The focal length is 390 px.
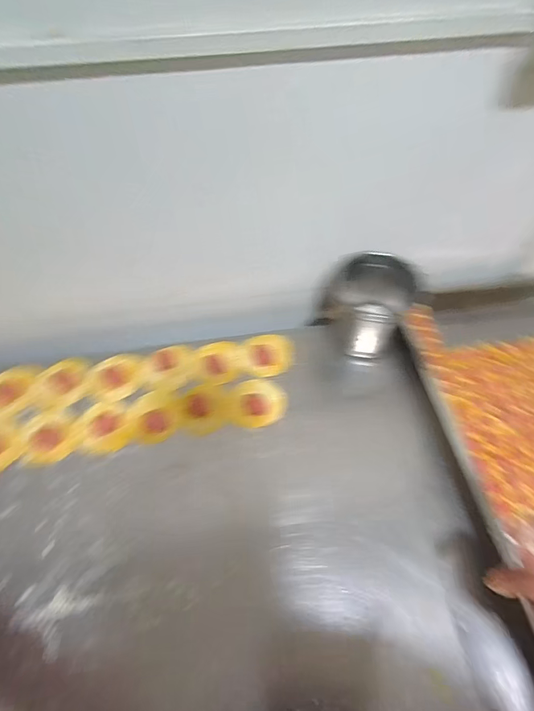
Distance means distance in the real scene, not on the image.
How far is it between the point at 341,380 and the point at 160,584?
0.401 metres

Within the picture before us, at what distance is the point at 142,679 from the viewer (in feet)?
1.446

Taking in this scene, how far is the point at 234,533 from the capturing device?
534mm

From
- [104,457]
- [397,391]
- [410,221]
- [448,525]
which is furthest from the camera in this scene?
[410,221]

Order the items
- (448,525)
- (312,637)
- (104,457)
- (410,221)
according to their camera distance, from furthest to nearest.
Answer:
(410,221)
(104,457)
(448,525)
(312,637)

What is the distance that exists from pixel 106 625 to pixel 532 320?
88.0cm

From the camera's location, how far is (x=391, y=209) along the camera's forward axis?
32.10 inches

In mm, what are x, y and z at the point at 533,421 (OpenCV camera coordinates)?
(397, 99, 584)

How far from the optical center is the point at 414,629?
0.470m

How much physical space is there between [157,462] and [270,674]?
11.60 inches

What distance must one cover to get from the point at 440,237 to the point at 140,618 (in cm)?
80.5

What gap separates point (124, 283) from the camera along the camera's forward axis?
1.120 metres

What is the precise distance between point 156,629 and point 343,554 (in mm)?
247

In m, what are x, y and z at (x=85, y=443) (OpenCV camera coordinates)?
(-0.273, 0.132, 0.591)

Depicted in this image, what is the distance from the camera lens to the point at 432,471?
56.1cm

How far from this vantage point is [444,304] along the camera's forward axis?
857 mm

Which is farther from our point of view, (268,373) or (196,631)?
(268,373)

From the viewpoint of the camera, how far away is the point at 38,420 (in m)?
0.610

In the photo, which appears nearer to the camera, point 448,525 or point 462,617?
point 462,617

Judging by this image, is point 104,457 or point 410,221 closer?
point 104,457

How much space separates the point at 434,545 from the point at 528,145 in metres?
0.639

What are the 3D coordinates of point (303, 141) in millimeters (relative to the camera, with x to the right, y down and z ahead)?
(77, -448, 821)

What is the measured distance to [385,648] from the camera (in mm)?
463
